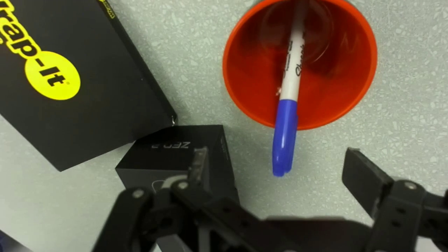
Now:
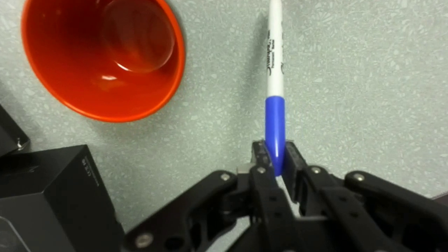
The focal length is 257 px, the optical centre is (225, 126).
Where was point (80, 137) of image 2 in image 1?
[218, 118]
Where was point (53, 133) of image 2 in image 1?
[196, 113]
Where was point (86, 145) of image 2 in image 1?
[222, 126]
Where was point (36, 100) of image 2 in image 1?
[188, 85]
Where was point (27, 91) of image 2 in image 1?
[182, 77]
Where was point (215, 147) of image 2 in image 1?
[341, 141]
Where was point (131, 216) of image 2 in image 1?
[247, 185]
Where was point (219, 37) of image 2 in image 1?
[380, 37]
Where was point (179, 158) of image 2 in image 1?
[303, 146]
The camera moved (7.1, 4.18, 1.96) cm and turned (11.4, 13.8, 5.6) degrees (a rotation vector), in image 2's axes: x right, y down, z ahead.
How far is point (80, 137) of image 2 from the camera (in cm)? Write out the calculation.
In image 1: (218, 118)
Lens distortion: small
Corrected for the turn = (218, 118) rotated by (-11.4, -13.8, -5.6) degrees = (156, 174)
Parallax in x = 156 - 80 = 76 px
Pixels from centre = 156 - 225 = -69 px
Depth = (focal length * move right - pixels from centre * move ahead) / parallax = (257 * 7.1 - (-69) * 1.96) / 76 = (1824.7 - (-135.24)) / 76 = 1959.94 / 76 = 25.8 cm
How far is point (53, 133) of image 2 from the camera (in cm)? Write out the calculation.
In image 1: (196, 113)
Lens distortion: small
Corrected for the turn = (196, 113) rotated by (-11.4, -13.8, -5.6) degrees = (131, 172)
Parallax in x = 131 - 53 = 78 px
Pixels from centre = 131 - 225 = -94 px
Depth = (focal length * move right - pixels from centre * move ahead) / parallax = (257 * 7.1 - (-94) * 1.96) / 78 = (1824.7 - (-184.24)) / 78 = 2008.94 / 78 = 25.8 cm
